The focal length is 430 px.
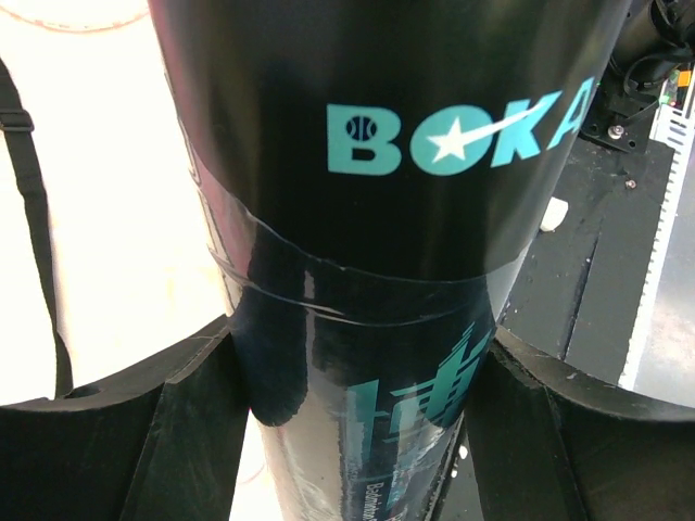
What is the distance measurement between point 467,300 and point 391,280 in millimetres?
17

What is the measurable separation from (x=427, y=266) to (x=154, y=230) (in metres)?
0.344

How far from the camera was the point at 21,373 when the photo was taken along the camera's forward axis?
327 mm

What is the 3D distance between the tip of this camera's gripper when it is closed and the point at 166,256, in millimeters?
260

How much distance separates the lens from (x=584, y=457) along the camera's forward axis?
0.064 m

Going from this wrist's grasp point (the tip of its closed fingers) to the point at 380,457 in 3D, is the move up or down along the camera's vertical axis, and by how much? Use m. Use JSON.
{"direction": "down", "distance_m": 0.029}

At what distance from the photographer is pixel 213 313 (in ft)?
1.149

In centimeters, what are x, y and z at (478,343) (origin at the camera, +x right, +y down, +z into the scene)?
(2.7, 1.8, 9.1)

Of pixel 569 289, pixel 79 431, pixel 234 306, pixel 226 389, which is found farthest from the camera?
pixel 569 289

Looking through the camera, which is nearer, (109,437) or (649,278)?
(109,437)

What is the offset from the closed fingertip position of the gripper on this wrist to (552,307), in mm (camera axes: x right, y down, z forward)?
(176, 22, 226)

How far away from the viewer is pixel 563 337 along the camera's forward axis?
37.1 cm

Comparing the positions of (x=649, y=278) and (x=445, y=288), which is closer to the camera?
(x=445, y=288)

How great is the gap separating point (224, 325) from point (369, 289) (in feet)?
0.217

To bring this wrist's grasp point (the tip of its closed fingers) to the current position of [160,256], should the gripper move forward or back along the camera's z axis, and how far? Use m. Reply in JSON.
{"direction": "forward", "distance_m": 0.205}

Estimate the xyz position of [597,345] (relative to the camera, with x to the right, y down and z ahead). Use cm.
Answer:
(21.5, 7.4, 37.0)

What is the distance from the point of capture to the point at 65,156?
0.362m

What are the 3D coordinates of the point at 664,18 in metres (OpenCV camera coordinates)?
(0.262, -0.205, 0.355)

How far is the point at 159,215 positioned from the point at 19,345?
14.7 cm

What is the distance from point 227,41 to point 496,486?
111 millimetres

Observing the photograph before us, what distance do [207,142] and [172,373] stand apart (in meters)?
0.049

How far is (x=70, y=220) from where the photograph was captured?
353 millimetres

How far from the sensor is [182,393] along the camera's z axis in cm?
8.6

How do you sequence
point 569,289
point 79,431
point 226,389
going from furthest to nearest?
point 569,289, point 226,389, point 79,431

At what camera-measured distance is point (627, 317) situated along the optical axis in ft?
1.240

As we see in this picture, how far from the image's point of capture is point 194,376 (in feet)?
0.301

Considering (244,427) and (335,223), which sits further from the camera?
(244,427)
